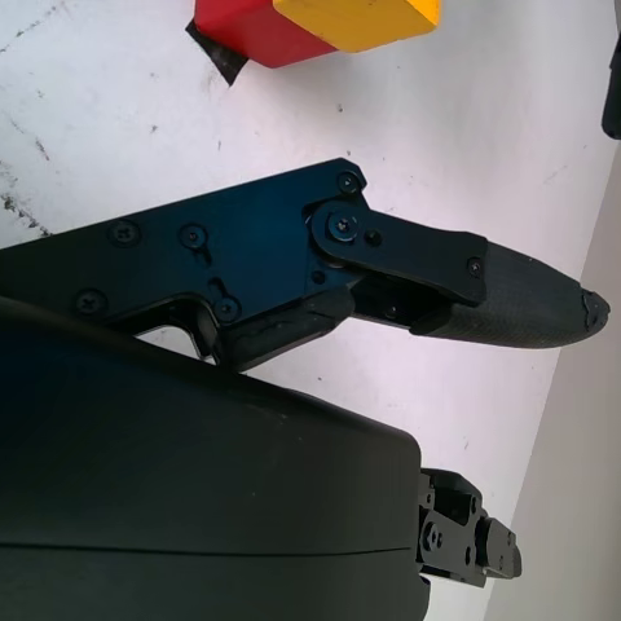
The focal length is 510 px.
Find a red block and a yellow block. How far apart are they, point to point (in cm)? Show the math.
Red block: pixel (246, 26), depth ≈ 21.3 cm
Yellow block: pixel (349, 25), depth ≈ 19.7 cm
Offset across the image ≈ 4.5 cm
Depth offset = 21.3 − 19.7 = 1.6 cm
Distance = √(offset across the image² + depth offset²) = √(4.5² + 1.6²) = 4.8 cm
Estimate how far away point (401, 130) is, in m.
0.353
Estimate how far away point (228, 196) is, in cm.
8.5
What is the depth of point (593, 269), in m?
0.944
